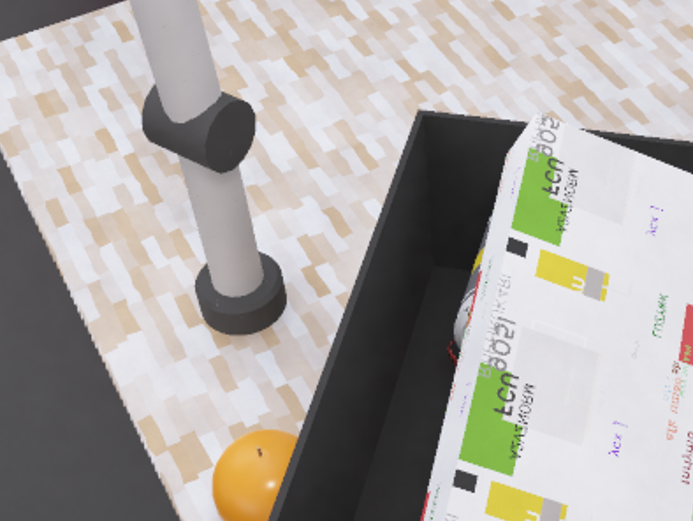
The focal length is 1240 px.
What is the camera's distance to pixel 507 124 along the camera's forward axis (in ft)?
3.08

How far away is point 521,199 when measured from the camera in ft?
2.50

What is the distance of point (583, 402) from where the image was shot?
712 millimetres

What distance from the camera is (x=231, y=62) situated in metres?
1.30

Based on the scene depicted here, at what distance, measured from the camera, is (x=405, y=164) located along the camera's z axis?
0.92 m

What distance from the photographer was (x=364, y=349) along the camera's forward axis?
869 mm

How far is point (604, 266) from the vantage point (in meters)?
0.76

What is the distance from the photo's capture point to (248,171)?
1.19 m
